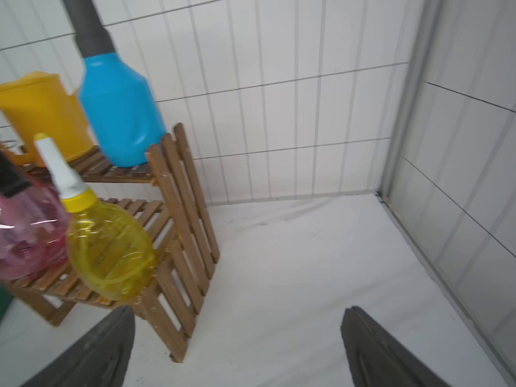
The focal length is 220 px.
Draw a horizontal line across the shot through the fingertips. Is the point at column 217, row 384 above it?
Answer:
No.
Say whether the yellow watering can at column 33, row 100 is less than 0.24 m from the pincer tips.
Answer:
No.
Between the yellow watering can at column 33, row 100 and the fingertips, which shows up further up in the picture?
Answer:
The yellow watering can at column 33, row 100.
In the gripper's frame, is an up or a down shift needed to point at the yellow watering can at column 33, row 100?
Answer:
Up.
